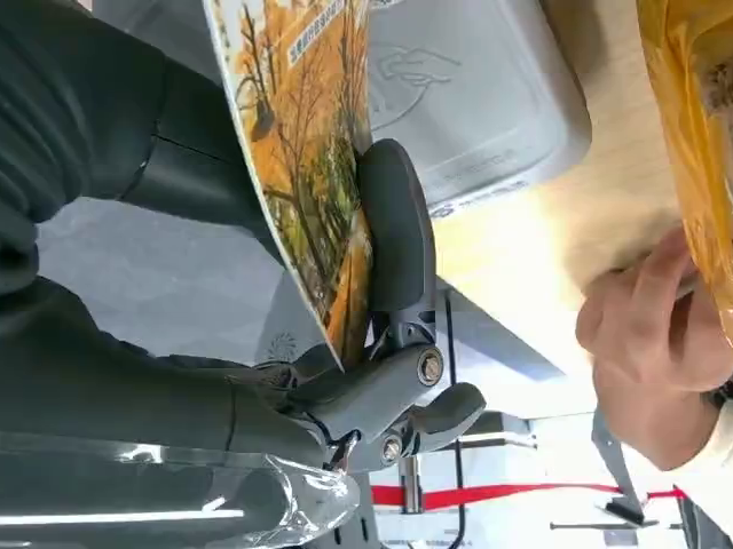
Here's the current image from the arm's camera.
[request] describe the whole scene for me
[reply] A dark robotic gripper holds a thin printed card with orange autumn trees on it, next to a grey plastic container on a light wood-look surface. On the right, a person's hand is by a shiny orange-yellow package. A red strip and some metal posts show in the background over a pale floor.
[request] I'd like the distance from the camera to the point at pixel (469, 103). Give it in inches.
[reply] 5.4 inches.
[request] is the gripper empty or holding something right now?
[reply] It's holding something, pinched between its dark fingers.
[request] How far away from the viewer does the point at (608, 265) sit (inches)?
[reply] 11.4 inches.
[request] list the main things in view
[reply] A dark robotic gripper, a card printed with trees, a grey plastic container, a light wood-look surface, a person's hand, an orange-yellow package, and a red strip in the background.
